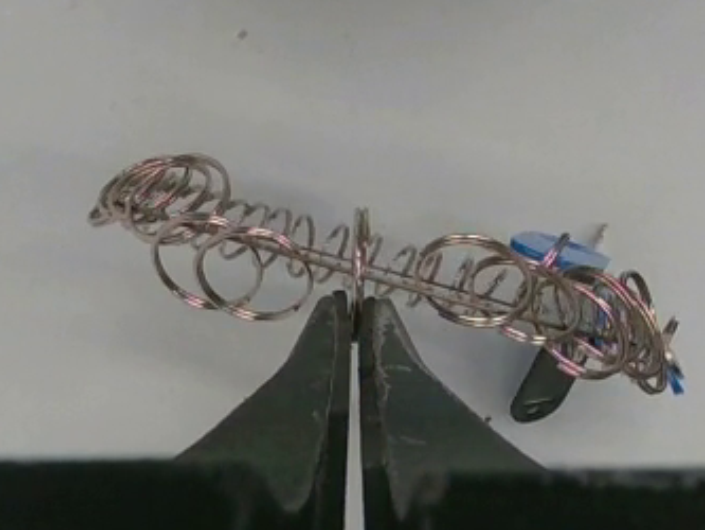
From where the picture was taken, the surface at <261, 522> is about 1.7 in away.
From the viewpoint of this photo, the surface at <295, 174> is 13.5 in away.
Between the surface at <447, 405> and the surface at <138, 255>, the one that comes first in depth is the surface at <447, 405>.
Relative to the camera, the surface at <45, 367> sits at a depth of 14.7 in.
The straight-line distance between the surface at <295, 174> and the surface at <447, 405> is 10.0 in.
